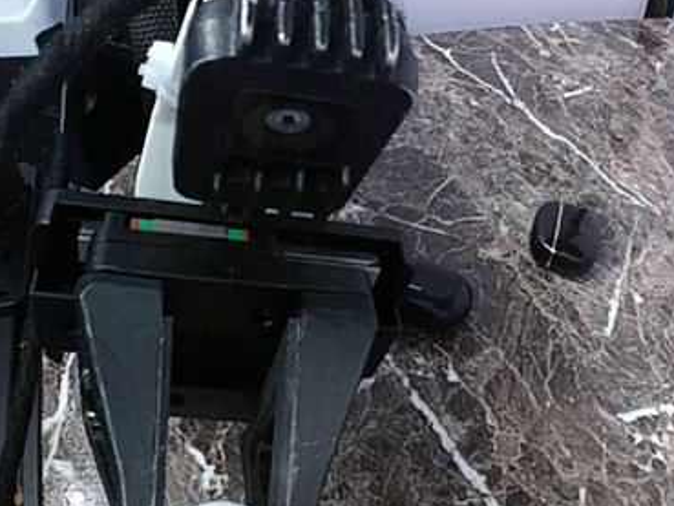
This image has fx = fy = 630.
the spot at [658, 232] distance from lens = 0.408 meters.
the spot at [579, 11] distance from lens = 0.696 meters.
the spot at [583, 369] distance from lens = 0.331 meters.
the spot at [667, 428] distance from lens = 0.304 meters.
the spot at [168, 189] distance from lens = 0.157 meters.
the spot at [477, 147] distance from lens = 0.466 meters.
